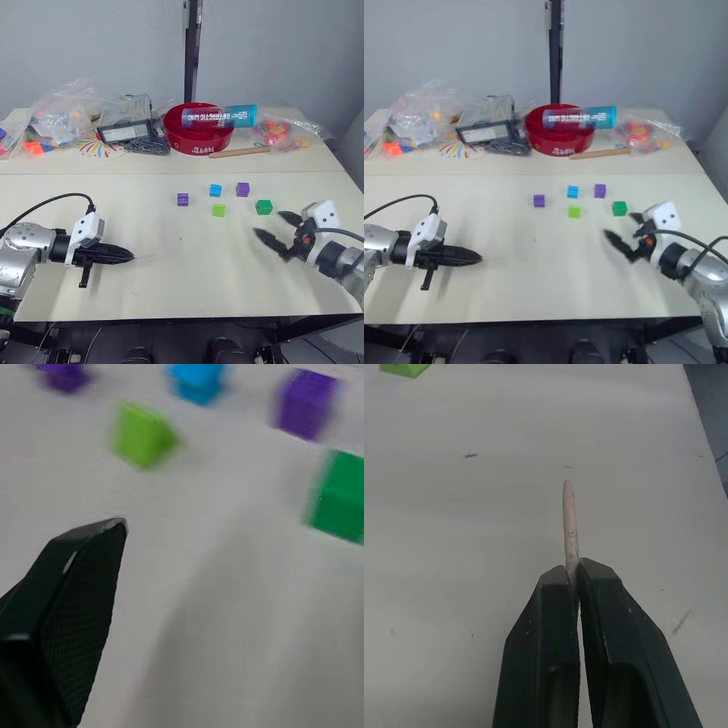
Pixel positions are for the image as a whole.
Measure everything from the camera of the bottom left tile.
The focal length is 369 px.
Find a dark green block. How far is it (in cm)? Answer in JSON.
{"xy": [348, 494], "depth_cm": 16.4}
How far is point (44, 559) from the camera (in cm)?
6.8
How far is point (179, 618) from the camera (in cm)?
14.9
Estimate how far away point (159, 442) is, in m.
0.208
